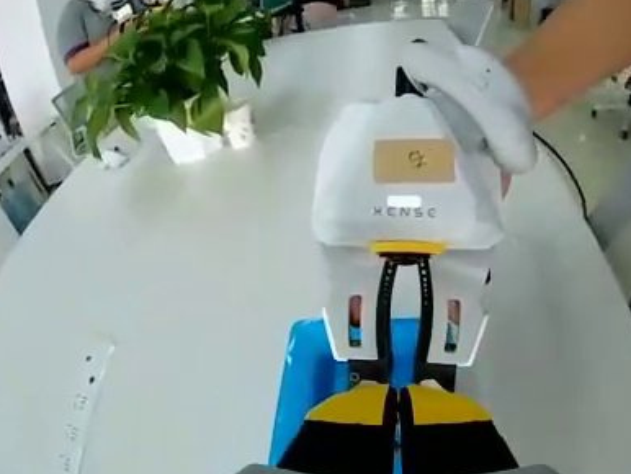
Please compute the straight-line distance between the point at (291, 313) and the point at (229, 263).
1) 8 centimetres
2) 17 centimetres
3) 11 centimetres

3)

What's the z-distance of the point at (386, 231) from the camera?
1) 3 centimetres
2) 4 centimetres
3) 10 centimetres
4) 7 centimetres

3)

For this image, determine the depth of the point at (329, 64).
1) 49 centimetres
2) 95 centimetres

2)

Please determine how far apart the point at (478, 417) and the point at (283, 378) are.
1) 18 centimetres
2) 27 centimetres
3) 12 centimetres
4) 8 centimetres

1)

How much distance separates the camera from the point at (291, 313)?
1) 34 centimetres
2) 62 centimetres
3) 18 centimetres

1)

